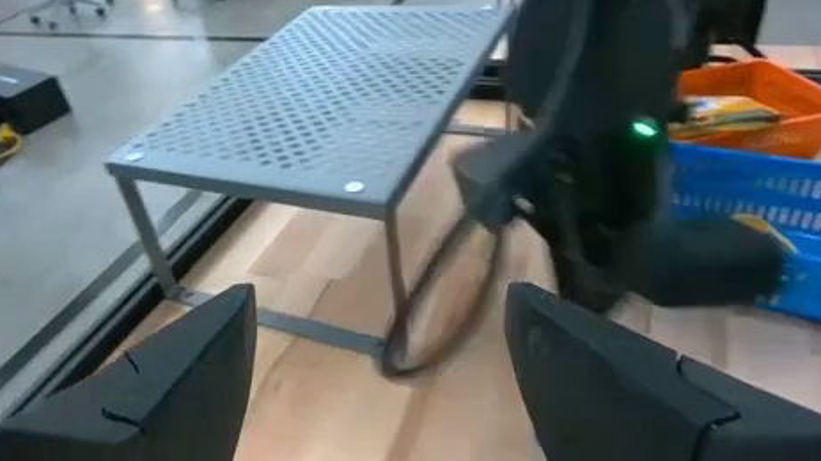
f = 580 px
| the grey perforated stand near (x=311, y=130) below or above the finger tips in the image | above |
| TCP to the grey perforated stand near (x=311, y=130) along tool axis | 0.29 m |
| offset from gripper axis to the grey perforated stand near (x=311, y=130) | 0.03 m left, 0.03 m down |
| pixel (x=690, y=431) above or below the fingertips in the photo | below |
